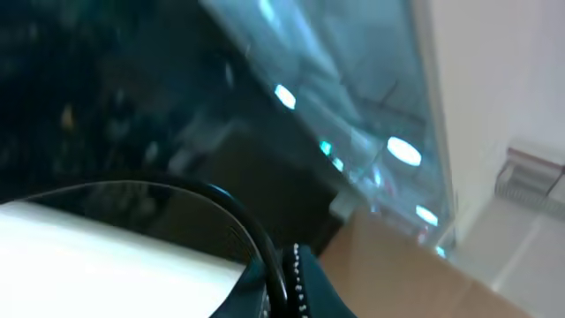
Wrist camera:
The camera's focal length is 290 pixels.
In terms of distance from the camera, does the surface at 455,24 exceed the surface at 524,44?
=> No.
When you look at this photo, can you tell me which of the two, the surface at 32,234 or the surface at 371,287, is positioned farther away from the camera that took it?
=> surface at 371,287
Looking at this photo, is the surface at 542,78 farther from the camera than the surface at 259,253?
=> Yes.
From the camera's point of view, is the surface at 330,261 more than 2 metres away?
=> No.
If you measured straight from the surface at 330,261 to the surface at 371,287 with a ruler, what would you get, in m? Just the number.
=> 0.167
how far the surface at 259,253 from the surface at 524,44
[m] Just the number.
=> 1.794
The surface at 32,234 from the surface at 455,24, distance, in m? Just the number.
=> 1.227
